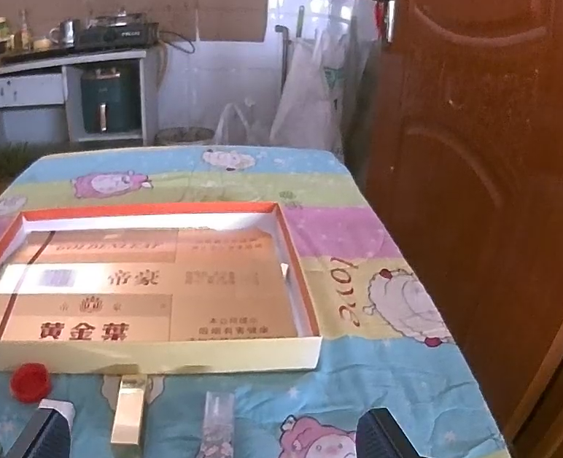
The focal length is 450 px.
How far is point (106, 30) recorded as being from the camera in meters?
1.556

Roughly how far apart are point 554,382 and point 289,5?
2030 millimetres

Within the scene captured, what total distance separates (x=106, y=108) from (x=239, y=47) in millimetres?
735

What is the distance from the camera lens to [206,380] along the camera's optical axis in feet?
1.001

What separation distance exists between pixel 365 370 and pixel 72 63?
175.5 cm

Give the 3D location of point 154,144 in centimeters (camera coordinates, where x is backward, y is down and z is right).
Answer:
(-197.9, -39.5, -56.5)

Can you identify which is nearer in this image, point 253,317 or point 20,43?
point 253,317

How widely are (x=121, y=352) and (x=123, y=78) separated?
1.721 m

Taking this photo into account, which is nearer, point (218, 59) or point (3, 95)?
point (3, 95)

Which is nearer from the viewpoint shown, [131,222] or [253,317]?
[253,317]

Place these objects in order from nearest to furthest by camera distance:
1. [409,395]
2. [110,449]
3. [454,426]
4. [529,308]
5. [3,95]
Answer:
[110,449] < [454,426] < [409,395] < [529,308] < [3,95]

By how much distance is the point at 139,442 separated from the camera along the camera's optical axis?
23.7 cm

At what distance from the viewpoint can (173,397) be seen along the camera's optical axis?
28.8cm

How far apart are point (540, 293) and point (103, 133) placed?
175.7cm

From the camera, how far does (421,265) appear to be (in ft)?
3.203

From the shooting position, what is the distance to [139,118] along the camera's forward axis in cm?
183.2

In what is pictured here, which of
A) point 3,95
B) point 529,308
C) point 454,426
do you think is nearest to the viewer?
point 454,426

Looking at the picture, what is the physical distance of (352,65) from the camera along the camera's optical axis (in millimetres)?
1686

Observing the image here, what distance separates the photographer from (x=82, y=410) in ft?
0.877

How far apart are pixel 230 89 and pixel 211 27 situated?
1.099ft

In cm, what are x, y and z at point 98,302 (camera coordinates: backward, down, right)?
(-36.8, 6.2, -16.0)

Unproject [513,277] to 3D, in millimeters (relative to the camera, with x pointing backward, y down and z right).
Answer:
(-647, 64, 371)

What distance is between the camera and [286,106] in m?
1.681
